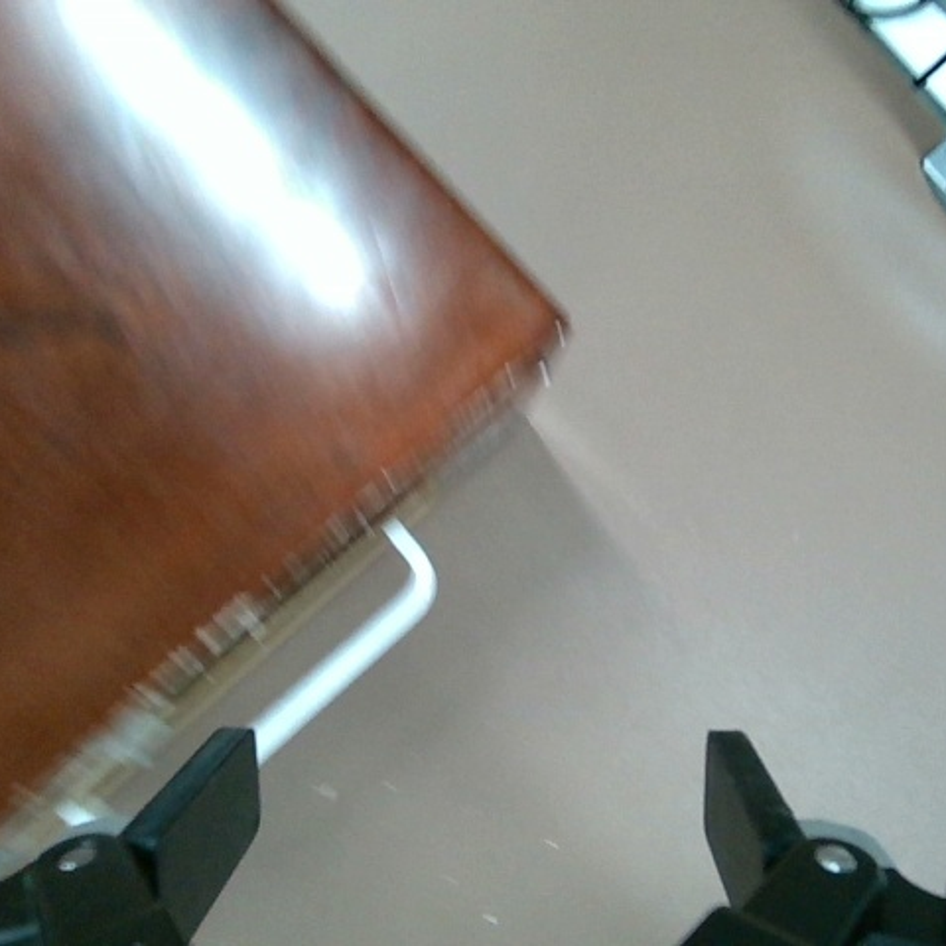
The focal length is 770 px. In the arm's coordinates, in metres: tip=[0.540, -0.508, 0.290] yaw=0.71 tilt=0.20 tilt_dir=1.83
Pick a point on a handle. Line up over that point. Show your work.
Handle: pixel (361, 647)
Where the gripper would land: (469, 634)
Offset right in the picture ≈ -0.063 m
Offset up in the picture ≈ -0.006 m
Picture right, in the arm's axes = (cos(yaw), sin(yaw)) = (cos(0.71), sin(0.71)) = (0.758, 0.652)
Picture up, in the arm's axes = (-sin(yaw), cos(yaw)) = (-0.652, 0.758)
Move = offset right · picture right + offset up · picture up = -0.063 · (0.758, 0.652) + (-0.006) · (-0.652, 0.758) = (-0.044, -0.046) m
New position = tip + move = (0.540, -0.508) + (-0.044, -0.046) = (0.496, -0.554) m
Length of the move = √((-0.044)² + (-0.046)²) = 0.064 m
Lined up already (within 0.02 m)? 0.064 ≥ 0.02, so no
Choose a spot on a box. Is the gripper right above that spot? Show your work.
Box: pixel (129, 355)
Where the gripper would land: (469, 634)
Offset right in the picture ≈ -0.110 m
Offset up in the picture ≈ 0.112 m
Picture right, in the arm's axes = (cos(yaw), sin(yaw)) = (cos(0.71), sin(0.71)) = (0.758, 0.652)
Picture up, in the arm's axes = (-sin(yaw), cos(yaw)) = (-0.652, 0.758)
Move = offset right · picture right + offset up · picture up = -0.110 · (0.758, 0.652) + 0.112 · (-0.652, 0.758) = (-0.156, 0.013) m
New position = tip + move = (0.540, -0.508) + (-0.156, 0.013) = (0.384, -0.495) m
Length of the move = √((-0.156)² + 0.013²) = 0.157 m
Lined up (within 0.02 m)? 0.157 ≥ 0.02, so no
